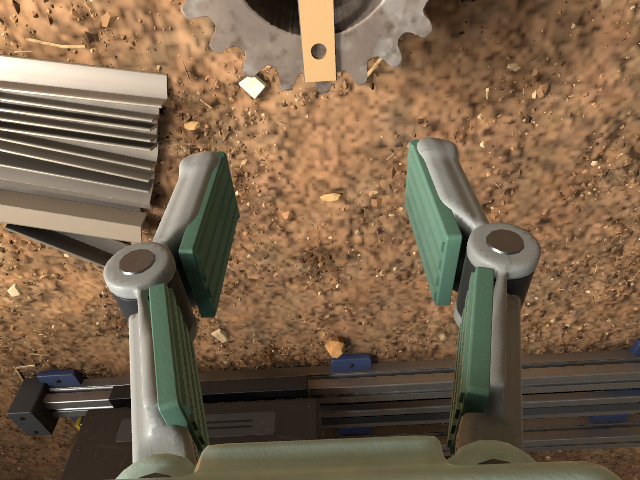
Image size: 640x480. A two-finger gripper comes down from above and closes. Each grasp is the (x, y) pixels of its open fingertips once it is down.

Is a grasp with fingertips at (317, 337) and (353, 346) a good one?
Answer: Yes

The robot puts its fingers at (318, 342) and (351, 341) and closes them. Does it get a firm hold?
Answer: Yes

